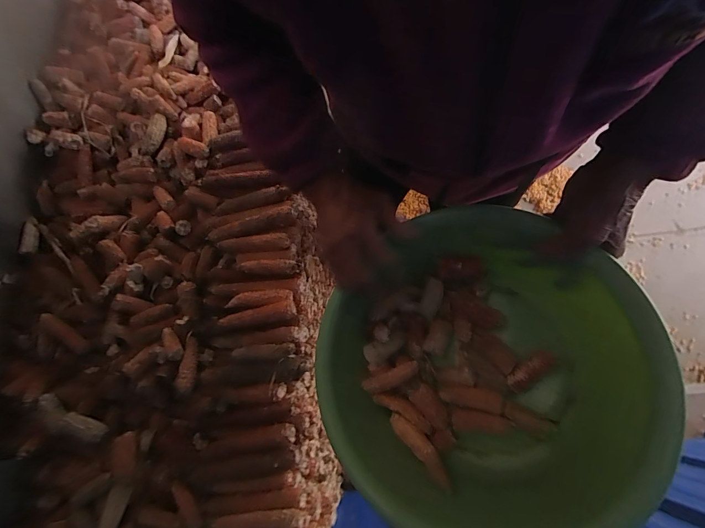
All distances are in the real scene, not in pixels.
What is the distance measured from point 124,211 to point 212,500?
548 millimetres

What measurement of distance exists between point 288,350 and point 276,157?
0.300 m

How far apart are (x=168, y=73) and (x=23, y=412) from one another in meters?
0.729

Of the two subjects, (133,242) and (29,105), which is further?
(29,105)

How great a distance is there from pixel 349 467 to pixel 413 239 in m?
0.289

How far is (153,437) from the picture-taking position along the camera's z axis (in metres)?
0.537

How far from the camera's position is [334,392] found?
0.426 metres

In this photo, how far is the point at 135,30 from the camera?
857 millimetres

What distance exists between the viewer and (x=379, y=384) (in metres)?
0.458

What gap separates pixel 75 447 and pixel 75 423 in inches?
1.41

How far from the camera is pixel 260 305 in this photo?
0.563 metres

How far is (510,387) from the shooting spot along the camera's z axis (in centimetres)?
41.3

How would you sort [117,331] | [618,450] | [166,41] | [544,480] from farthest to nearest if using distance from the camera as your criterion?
[166,41], [117,331], [544,480], [618,450]

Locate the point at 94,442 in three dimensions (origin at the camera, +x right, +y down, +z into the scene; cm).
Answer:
(-39.4, 27.4, 52.4)

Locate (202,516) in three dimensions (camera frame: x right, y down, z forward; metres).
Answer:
(-0.221, 0.371, 0.504)

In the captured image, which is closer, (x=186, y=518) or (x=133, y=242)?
(x=186, y=518)

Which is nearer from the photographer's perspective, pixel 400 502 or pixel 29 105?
pixel 400 502

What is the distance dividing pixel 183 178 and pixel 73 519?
23.18 inches

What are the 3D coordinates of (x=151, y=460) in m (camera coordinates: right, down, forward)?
(-0.304, 0.298, 0.518)

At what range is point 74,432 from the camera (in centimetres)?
52.5

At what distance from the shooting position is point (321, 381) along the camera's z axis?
1.402 ft

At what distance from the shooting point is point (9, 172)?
684 mm

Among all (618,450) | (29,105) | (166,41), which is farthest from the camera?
(166,41)
